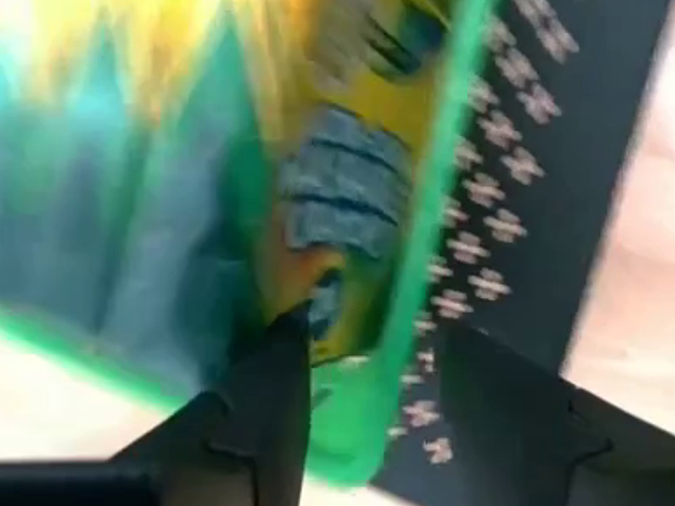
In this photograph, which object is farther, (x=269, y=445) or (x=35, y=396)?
(x=35, y=396)

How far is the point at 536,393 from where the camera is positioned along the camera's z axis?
7.5 centimetres

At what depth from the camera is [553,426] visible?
2.63 inches

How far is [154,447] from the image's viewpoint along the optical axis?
2.33 inches

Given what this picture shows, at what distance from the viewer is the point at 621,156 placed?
0.135m

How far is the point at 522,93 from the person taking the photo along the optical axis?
142 mm

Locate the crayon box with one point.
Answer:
(346,143)

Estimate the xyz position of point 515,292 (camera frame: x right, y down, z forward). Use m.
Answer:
(0.046, 0.010, 0.146)

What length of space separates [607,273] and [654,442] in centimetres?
23.7

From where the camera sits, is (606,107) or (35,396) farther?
(35,396)

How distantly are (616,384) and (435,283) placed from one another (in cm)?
17.8

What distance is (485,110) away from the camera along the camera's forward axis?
145 mm

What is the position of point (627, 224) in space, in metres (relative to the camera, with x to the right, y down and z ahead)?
(0.139, -0.014, 0.275)

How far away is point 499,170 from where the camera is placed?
14.5 centimetres

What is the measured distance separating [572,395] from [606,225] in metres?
0.076

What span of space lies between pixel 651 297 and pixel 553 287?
0.531ft

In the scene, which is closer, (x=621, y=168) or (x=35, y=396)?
(x=621, y=168)

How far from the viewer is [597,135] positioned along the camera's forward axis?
137 millimetres
